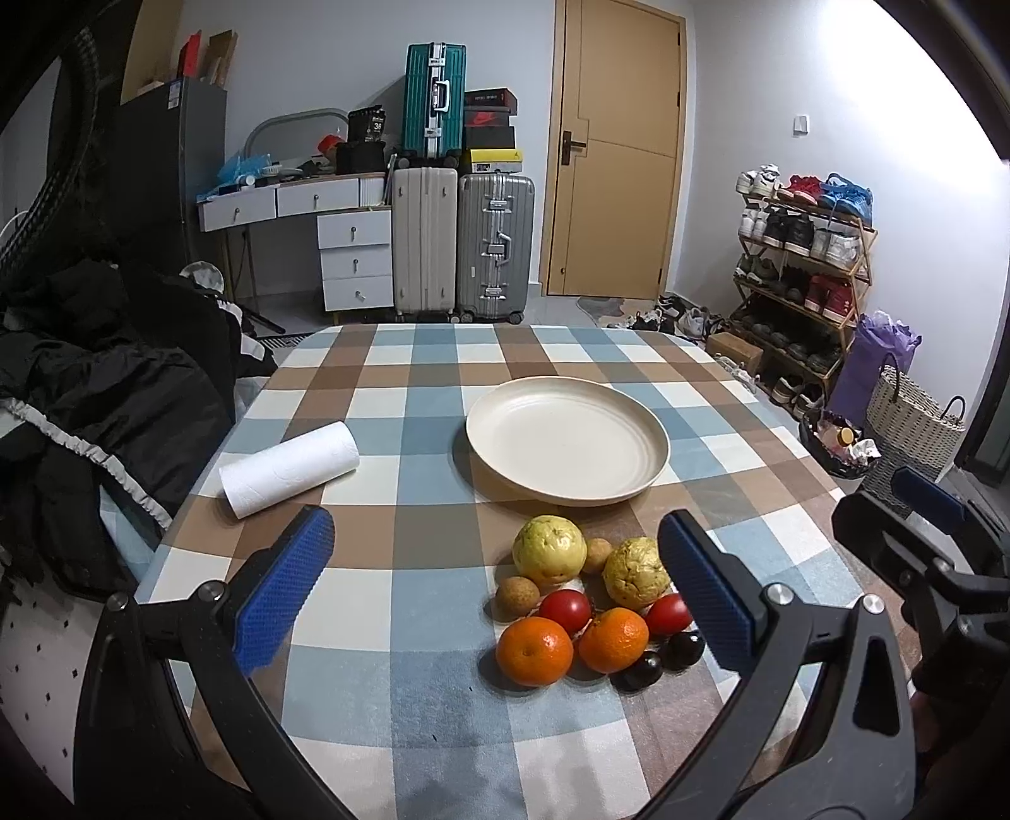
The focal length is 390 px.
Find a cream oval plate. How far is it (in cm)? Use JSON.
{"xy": [573, 442], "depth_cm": 38.5}
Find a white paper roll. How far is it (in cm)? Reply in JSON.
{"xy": [296, 465], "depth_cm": 28.2}
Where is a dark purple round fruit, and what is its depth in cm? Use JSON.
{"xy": [643, 673], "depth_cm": 17.2}
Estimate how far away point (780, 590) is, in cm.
6.1
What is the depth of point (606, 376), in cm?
52.9
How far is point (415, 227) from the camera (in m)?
1.645
